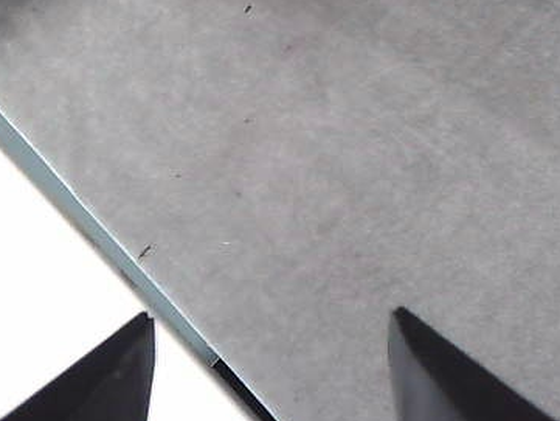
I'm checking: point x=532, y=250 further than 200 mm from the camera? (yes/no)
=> yes
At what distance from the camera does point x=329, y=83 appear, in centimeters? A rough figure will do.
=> approximately 38 cm
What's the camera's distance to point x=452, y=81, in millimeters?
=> approximately 351 mm
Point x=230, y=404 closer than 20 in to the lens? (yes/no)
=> yes
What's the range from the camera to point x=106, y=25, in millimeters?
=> approximately 453 mm
